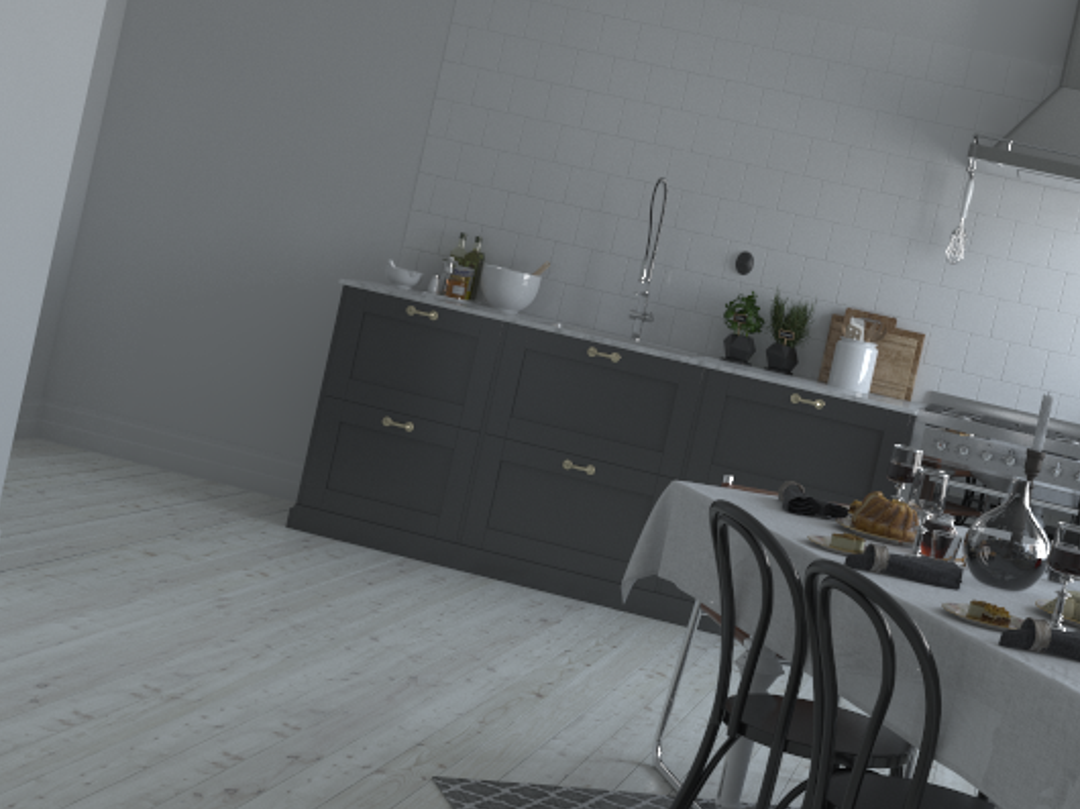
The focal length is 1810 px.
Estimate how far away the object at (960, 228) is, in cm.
748.0
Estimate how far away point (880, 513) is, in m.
4.37
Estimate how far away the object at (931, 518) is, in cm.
404.7
